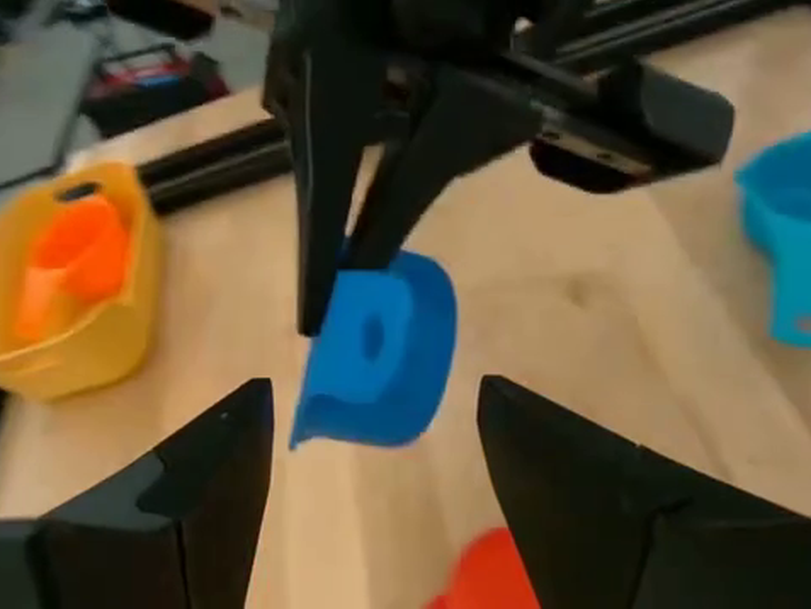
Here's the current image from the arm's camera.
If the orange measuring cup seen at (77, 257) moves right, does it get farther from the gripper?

No

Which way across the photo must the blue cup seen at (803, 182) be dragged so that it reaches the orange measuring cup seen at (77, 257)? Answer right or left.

Left

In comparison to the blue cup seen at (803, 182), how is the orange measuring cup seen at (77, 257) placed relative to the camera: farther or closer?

Farther

